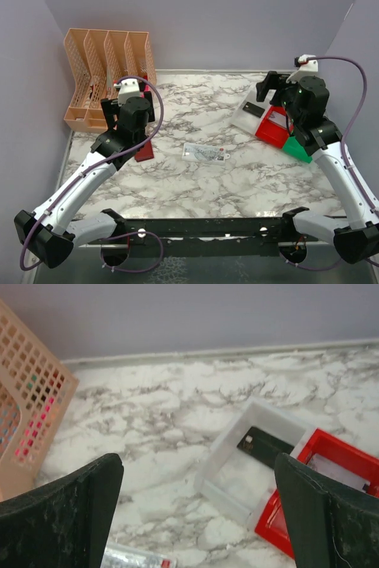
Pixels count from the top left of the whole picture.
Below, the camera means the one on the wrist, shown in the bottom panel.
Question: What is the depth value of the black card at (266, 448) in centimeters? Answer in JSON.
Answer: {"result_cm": 49.1}

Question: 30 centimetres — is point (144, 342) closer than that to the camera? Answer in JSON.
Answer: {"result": false}

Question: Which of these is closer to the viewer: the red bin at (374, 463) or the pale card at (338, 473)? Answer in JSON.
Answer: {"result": "red bin"}

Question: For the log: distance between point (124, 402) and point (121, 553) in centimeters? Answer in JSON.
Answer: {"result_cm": 31.3}

